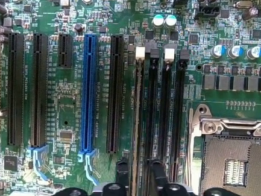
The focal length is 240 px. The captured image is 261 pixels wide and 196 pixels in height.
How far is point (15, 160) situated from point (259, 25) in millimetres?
221

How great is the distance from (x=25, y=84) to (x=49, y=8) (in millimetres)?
64

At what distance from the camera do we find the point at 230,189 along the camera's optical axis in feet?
0.605

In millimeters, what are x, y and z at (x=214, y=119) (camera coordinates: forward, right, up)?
(182, 63, -16)

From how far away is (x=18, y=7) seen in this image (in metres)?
0.189

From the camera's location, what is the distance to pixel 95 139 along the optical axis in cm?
19.0

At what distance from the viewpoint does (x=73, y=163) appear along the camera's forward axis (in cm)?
19.2

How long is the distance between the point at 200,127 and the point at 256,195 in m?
0.068

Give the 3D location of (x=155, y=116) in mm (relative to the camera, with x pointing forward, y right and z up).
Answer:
(185, 19, -14)

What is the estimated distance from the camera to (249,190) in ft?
0.604

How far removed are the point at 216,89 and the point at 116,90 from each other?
7.5 cm

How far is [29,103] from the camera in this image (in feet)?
0.627

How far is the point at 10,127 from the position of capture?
18.4 cm

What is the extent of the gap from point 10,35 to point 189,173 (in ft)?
0.573

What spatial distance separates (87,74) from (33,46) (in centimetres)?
4.8

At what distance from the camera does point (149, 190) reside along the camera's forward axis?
0.606ft

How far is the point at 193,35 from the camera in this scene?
183 millimetres

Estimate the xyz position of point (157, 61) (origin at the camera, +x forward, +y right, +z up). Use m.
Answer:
(0.173, 0.019, 0.027)
